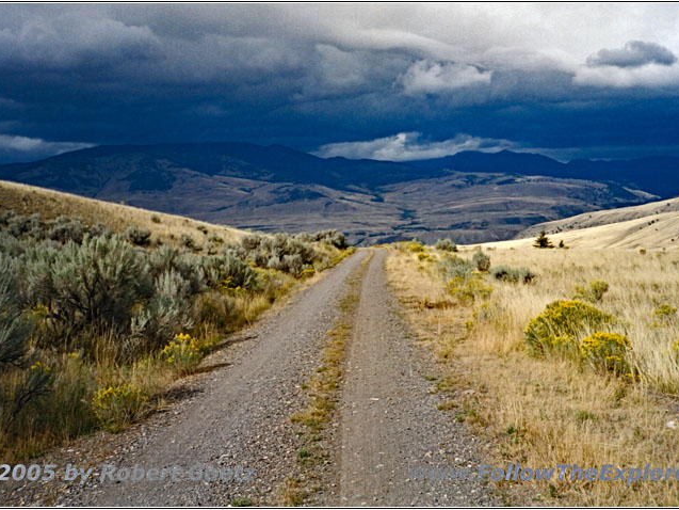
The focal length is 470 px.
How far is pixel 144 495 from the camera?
4830 mm

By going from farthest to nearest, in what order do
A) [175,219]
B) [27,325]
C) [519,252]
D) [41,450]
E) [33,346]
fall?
[175,219] → [519,252] → [33,346] → [27,325] → [41,450]

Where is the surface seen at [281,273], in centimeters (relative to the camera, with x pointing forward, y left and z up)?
(2734, 329, -109)

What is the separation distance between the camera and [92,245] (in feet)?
34.7

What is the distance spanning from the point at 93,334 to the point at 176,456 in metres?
5.48

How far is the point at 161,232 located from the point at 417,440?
4102 cm

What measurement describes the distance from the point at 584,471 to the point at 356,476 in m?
2.29

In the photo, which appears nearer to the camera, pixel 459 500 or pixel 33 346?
pixel 459 500

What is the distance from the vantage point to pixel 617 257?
29047mm

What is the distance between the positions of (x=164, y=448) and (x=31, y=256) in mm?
9528

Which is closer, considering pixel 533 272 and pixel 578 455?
pixel 578 455

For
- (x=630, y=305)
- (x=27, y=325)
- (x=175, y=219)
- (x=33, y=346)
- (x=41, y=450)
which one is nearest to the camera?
(x=41, y=450)

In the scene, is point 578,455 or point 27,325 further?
point 27,325

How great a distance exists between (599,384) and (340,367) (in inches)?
175

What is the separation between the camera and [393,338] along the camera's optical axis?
11194 mm

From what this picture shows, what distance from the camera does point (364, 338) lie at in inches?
444

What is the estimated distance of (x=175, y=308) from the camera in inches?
460

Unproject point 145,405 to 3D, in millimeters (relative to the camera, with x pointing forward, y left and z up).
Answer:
(7174, 2875, -2249)

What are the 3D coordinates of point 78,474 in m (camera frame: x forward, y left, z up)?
(5.28, 2.82, -2.38)

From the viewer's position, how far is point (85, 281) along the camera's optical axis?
10.2 m

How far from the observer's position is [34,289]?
10.1m

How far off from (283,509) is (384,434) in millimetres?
1804

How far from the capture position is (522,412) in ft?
19.4
